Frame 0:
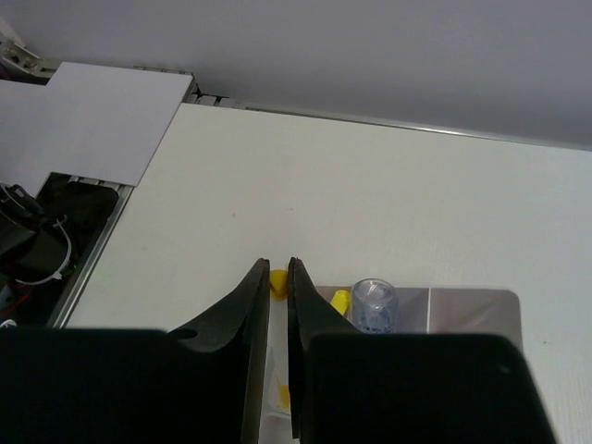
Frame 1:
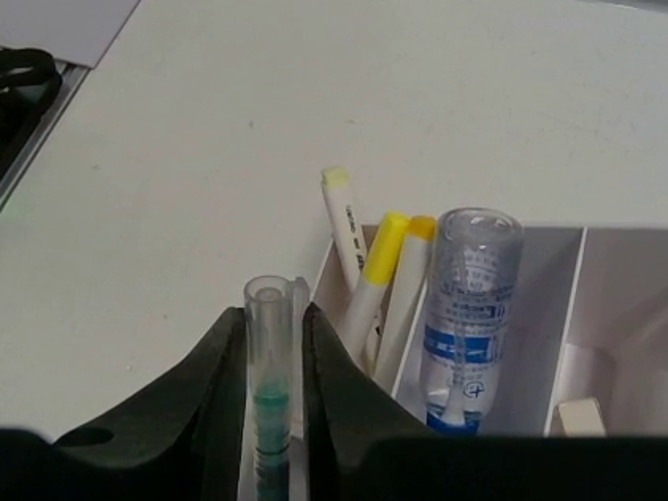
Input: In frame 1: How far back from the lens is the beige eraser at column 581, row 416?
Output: 25 cm
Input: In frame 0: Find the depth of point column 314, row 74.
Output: 46 cm
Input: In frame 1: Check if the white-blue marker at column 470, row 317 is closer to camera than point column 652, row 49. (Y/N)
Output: Y
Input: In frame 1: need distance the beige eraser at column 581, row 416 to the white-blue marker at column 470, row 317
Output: 6 cm
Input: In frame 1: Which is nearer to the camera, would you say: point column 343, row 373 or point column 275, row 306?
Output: point column 343, row 373
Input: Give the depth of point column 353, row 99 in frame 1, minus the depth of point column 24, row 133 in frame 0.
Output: -9 cm
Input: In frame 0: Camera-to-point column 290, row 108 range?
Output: 52 cm
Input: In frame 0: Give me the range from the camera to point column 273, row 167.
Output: 44 cm
